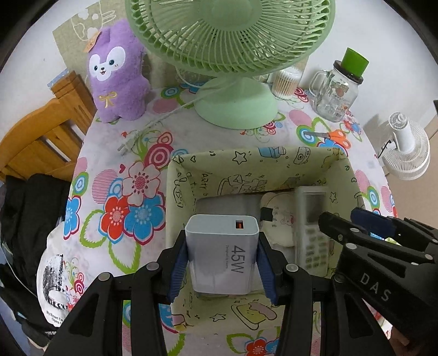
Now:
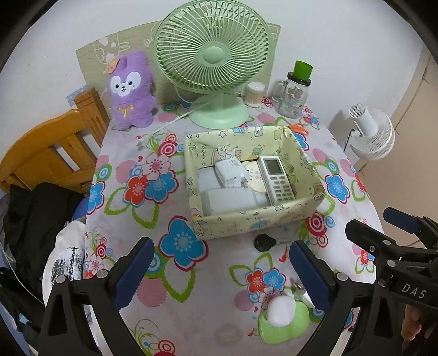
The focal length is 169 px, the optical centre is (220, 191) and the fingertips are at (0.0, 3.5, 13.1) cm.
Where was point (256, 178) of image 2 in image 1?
[282, 222]
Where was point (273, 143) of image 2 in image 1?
[318, 172]
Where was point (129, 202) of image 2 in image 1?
[106, 234]
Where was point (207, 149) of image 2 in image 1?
[211, 179]
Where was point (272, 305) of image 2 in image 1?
out of view
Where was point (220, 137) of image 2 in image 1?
[235, 163]
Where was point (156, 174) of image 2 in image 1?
[139, 197]
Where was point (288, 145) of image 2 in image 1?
[338, 179]
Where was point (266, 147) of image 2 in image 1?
[306, 177]
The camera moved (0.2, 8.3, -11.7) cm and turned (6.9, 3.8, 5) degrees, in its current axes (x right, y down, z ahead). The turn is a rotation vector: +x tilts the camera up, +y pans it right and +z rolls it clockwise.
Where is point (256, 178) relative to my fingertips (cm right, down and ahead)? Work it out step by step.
Match in image 1: (282, 222)
Lens distortion: small
Corrected for the turn = (282, 222) rotated by (-6.9, -3.8, -5) degrees = (274, 237)
Parallax in y = 237 − 178 = 59 px
Pixels from centre = 237 − 191 = 46 px
Depth = (focal length × move down − pixels from centre × move ahead) / parallax = (169 × 8.3 − 46 × (-11.7)) / 59 = (1402.7 − (-538.2)) / 59 = 1940.9 / 59 = 32.9 cm
Right of the camera = (x − centre x) × depth / focal length = (256 − 220) × 32.9 / 169 = 7.0 cm
Down from the camera = (y − centre y) × depth / focal length = (178 − 191) × 32.9 / 169 = -2.5 cm
Offset = (right, down, depth) − fingertips = (7.0, -2.5, 32.9) − (0.0, 3.5, 13.1) = (7.0, -6.0, 19.8) cm
Is that point where the fingertips would close? no
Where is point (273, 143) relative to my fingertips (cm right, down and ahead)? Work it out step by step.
Match in image 1: (318, 172)
Lens distortion: large, but it mostly cancels out here
Corrected for the turn = (318, 172) rotated by (-6.9, -3.8, -5) degrees = (302, 185)
Parallax in y = 185 − 143 = 42 px
Pixels from centre = 185 − 191 = -6 px
Depth = (focal length × move down − pixels from centre × move ahead) / parallax = (169 × 8.3 − (-6) × (-11.7)) / 42 = (1402.7 − 70.2) / 42 = 1332.5 / 42 = 31.7 cm
Right of the camera ≈ 10.6 cm
Down from the camera ≈ -9.6 cm
Offset = (right, down, depth) − fingertips = (10.6, -9.6, 31.7) − (0.0, 3.5, 13.1) = (10.6, -13.1, 18.6) cm
Is that point where the fingertips would close? no
